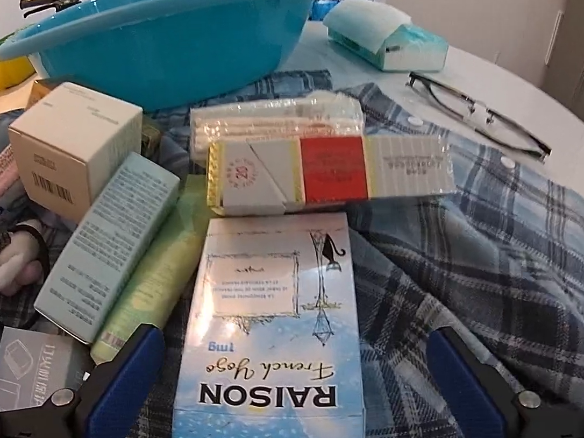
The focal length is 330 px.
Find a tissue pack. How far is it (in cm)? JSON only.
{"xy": [380, 32], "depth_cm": 27.5}
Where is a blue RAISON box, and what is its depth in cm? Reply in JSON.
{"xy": [273, 344], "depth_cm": 9.5}
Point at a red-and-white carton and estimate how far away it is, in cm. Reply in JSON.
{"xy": [332, 177], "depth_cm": 10.7}
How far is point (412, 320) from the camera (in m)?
0.12
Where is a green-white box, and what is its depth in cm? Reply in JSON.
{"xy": [112, 247], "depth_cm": 11.4}
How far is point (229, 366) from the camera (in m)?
0.09
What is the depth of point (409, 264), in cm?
13.5
